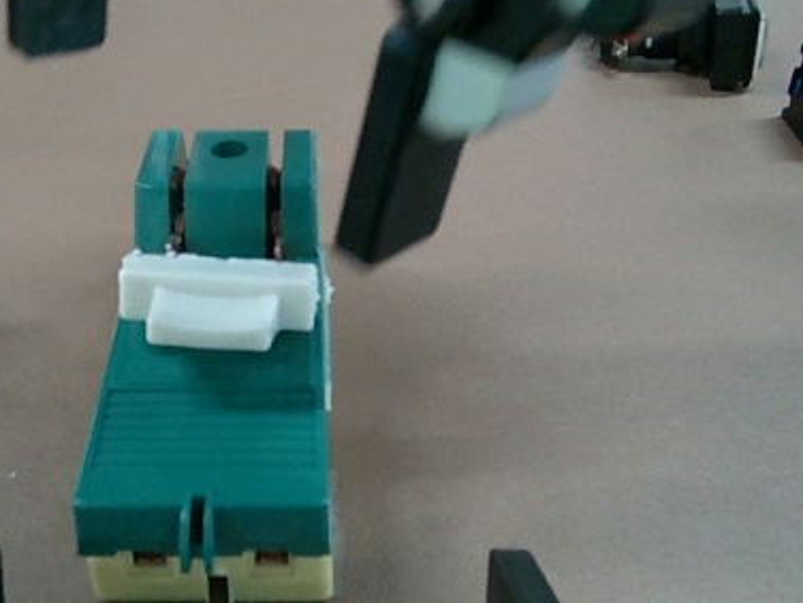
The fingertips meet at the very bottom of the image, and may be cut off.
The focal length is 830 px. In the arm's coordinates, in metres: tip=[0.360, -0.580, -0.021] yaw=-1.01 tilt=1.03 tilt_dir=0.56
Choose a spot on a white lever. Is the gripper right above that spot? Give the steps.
White lever: at (221, 298)
Going straight down, the gripper lands at: (243, 600)
Error right in the picture: about -0.003 m
Error up in the picture: about 0.029 m
Picture right, in the arm's axes = (cos(yaw), sin(yaw)) = (cos(-1.01), sin(-1.01)) = (0.532, -0.847)
Picture up, in the arm's axes = (-sin(yaw), cos(yaw)) = (0.847, 0.532)
Move = error right * picture right + error up * picture up = -0.003 * (0.532, -0.847) + 0.029 * (0.847, 0.532) = (0.023, 0.018) m
New position = tip + move = (0.360, -0.580) + (0.023, 0.018) = (0.383, -0.562) m
Distance to move = sqrt(0.023^2 + 0.018^2) = 0.029 m
Lined up (within 0.02 m)? 0.029 >= 0.02, so no
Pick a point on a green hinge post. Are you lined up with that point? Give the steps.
Green hinge post: at (227, 187)
Going straight down, the gripper lands at: (243, 600)
Error right in the picture: about -0.003 m
Error up in the picture: about 0.066 m
Picture right, in the arm's axes = (cos(yaw), sin(yaw)) = (cos(-1.01), sin(-1.01)) = (0.532, -0.847)
Picture up, in the arm's axes = (-sin(yaw), cos(yaw)) = (0.847, 0.532)
Move = error right * picture right + error up * picture up = -0.003 * (0.532, -0.847) + 0.066 * (0.847, 0.532) = (0.054, 0.038) m
New position = tip + move = (0.360, -0.580) + (0.054, 0.038) = (0.414, -0.542) m
Distance to move = sqrt(0.054^2 + 0.038^2) = 0.066 m
Lined up (within 0.02 m)? 0.066 >= 0.02, so no
